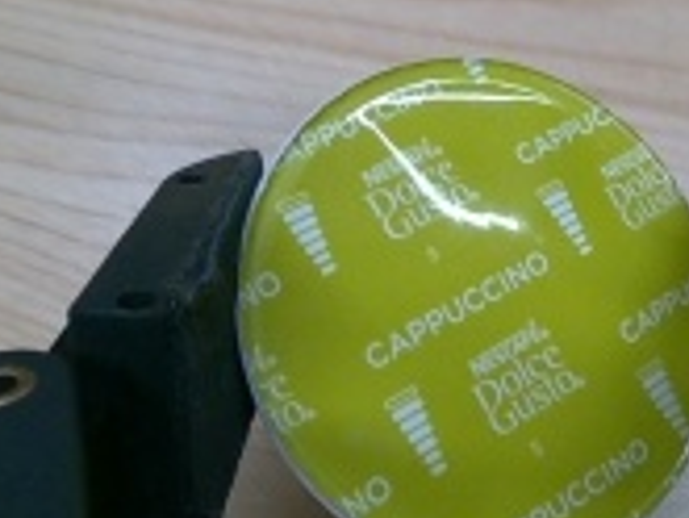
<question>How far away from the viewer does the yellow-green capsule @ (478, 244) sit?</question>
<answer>9.1 cm</answer>
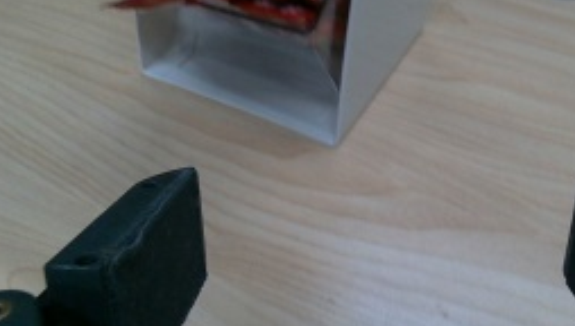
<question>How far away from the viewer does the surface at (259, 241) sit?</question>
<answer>23.0 cm</answer>
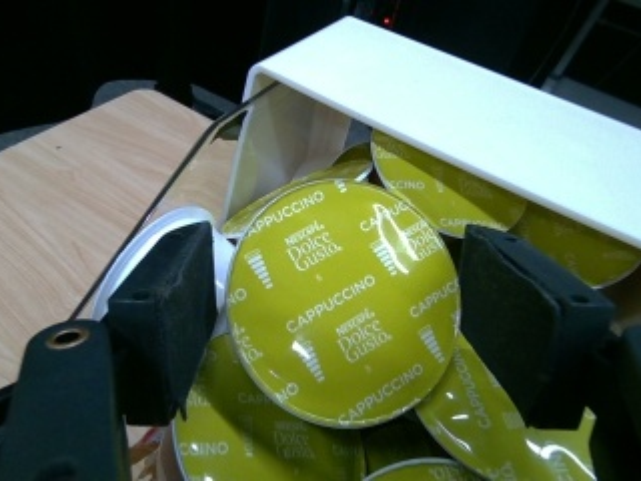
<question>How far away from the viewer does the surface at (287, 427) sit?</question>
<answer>9.6 cm</answer>
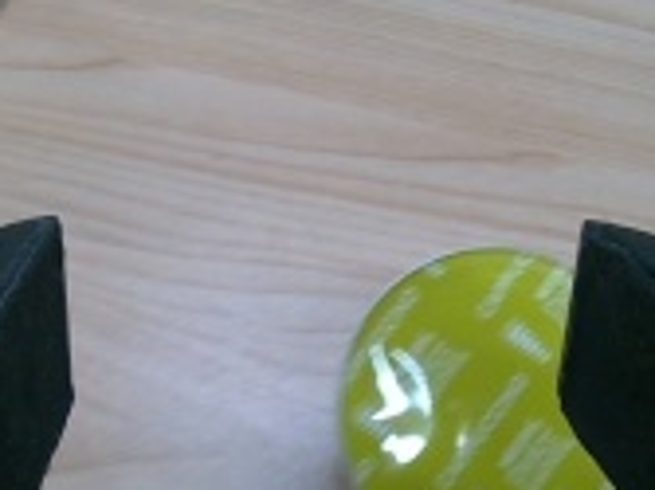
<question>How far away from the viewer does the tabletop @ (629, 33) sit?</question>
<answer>24.3 cm</answer>
